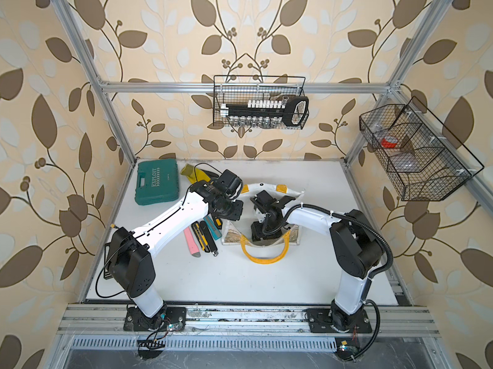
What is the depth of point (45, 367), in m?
0.68
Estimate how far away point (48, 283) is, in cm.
70.8
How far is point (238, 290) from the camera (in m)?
0.83
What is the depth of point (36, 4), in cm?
65.6
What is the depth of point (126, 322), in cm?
74.1
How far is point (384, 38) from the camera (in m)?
0.81
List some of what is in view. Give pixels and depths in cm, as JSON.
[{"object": "aluminium base rail", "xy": [80, 320], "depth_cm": 76.6}, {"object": "socket set in basket", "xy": [291, 111], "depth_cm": 84.5}, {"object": "long black utility knife", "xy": [213, 247], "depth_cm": 90.6}, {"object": "green plastic tool case", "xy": [156, 180], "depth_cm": 108.1}, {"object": "red item in basket", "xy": [387, 142], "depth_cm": 82.1}, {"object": "aluminium frame back bar", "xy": [204, 87], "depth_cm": 93.5}]
